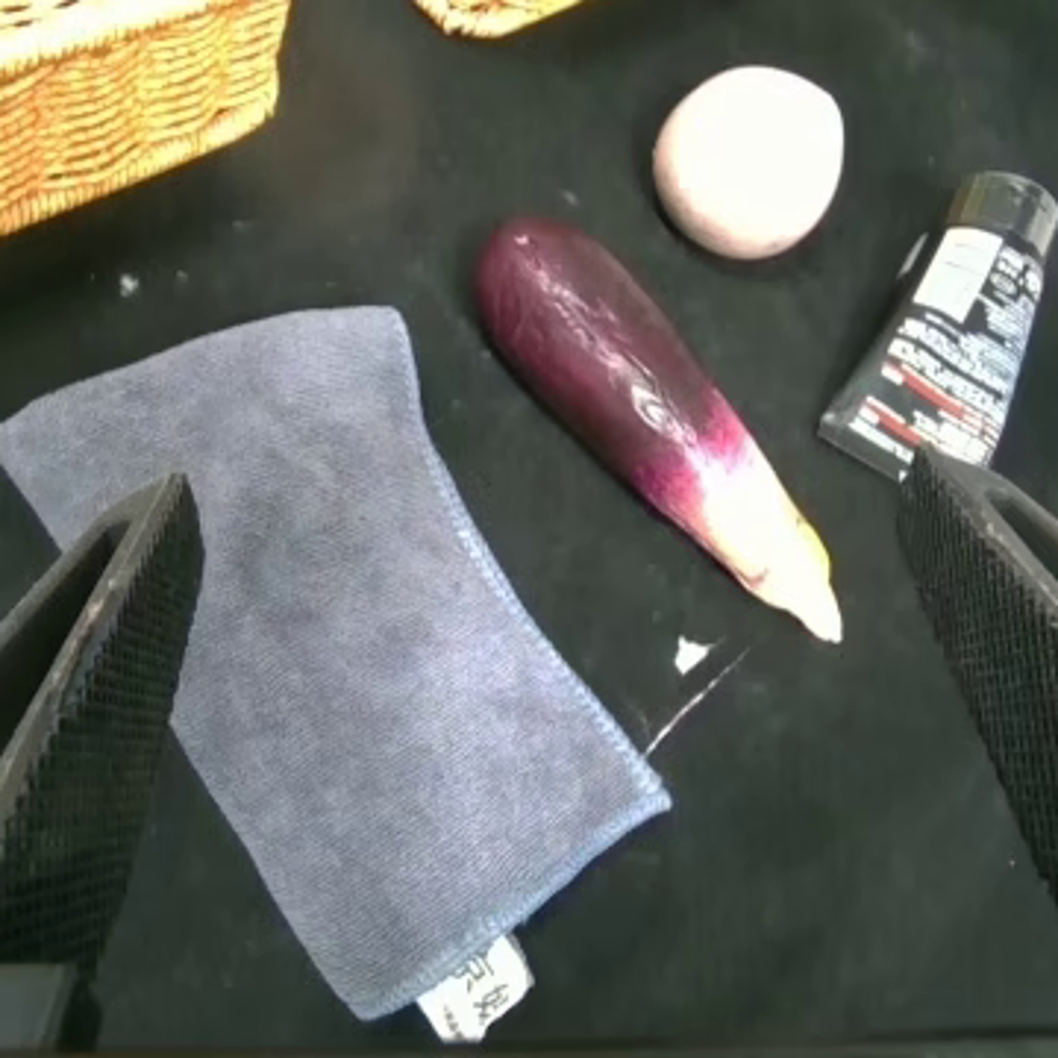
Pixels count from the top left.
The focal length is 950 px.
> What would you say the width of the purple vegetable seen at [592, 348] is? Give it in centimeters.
3.9 cm
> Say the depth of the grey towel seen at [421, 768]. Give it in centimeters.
23.5 cm
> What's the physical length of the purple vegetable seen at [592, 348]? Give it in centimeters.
16.8 cm
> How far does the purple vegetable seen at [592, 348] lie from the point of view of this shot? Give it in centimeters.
28.7 cm
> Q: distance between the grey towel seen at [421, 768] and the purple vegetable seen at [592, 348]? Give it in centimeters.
13.4 cm
